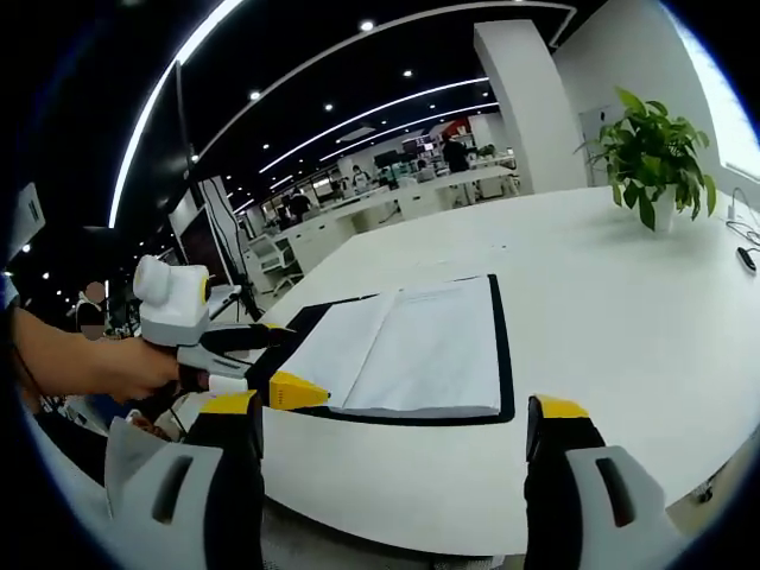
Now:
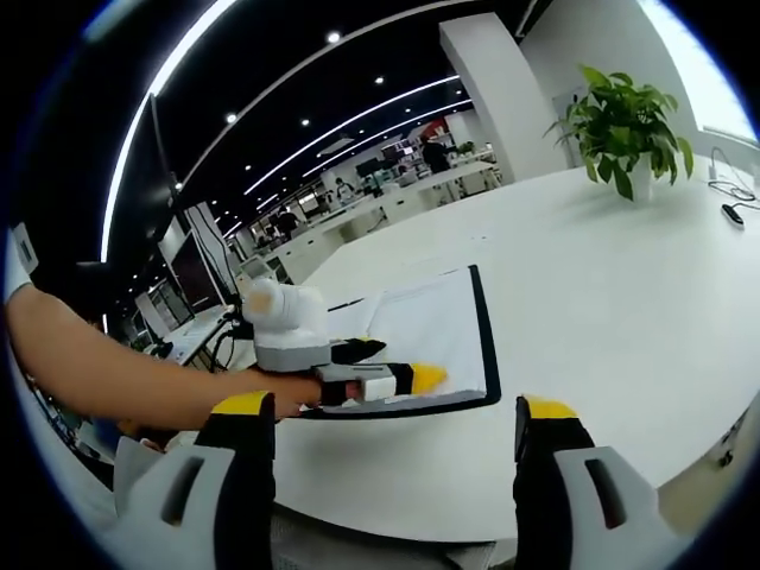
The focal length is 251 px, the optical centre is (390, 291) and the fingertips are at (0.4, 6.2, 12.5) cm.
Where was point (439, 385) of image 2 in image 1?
[453, 397]
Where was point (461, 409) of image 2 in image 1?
[473, 423]
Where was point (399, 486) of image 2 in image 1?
[404, 494]
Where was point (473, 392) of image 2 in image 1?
[487, 408]
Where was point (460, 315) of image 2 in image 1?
[477, 325]
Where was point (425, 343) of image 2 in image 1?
[441, 351]
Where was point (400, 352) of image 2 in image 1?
[414, 356]
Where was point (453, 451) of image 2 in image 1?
[461, 465]
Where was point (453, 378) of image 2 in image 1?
[467, 390]
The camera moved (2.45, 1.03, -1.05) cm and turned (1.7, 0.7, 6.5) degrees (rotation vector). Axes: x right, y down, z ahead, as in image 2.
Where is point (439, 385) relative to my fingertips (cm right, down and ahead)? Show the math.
Match in image 1: (453, 397)
Lens distortion: too large to triangulate
Depth ≈ 25.2 cm
Right of the camera ≈ 5.3 cm
Down from the camera ≈ 10.2 cm
From the fingertips = (right, down, depth) - fingertips = (5.3, 10.2, 25.2) - (0.4, 6.2, 12.5) = (4.9, 4.0, 12.7) cm
If I closed now, would that point be between the fingertips? no
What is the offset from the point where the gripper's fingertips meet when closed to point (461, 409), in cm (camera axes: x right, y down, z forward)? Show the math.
Match in image 1: (473, 423)
Lens distortion: too large to triangulate
Depth ≈ 23.0 cm
Right of the camera ≈ 7.3 cm
Down from the camera ≈ 12.1 cm
From the fingertips = (right, down, depth) - fingertips = (7.3, 12.1, 23.0) - (0.4, 6.2, 12.5) = (6.9, 5.9, 10.5) cm
If I closed now, would that point be between the fingertips? no
